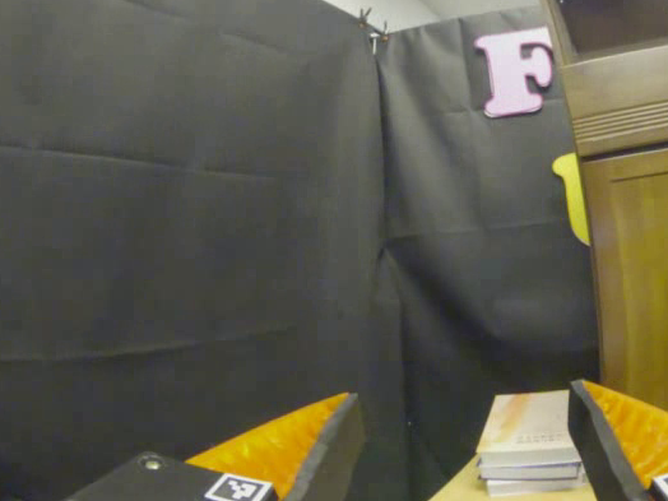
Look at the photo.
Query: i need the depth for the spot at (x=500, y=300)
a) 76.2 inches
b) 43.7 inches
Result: b
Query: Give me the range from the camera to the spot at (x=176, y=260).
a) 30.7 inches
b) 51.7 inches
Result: a
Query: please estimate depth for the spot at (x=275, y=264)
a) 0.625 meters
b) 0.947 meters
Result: b
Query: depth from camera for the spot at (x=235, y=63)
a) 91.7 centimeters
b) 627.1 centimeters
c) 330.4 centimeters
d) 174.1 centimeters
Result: a
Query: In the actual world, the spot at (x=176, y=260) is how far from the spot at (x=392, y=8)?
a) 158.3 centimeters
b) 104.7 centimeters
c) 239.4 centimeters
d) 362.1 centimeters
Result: c
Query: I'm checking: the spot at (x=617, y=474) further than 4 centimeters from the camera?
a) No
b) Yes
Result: b
